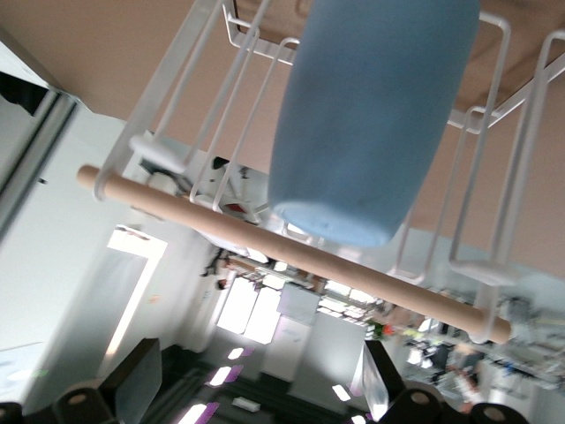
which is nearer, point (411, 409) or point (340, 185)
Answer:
point (411, 409)
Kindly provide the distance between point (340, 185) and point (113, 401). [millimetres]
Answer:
106
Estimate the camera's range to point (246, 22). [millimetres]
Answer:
262
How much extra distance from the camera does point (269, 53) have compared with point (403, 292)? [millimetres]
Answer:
105
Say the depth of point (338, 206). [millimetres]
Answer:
130
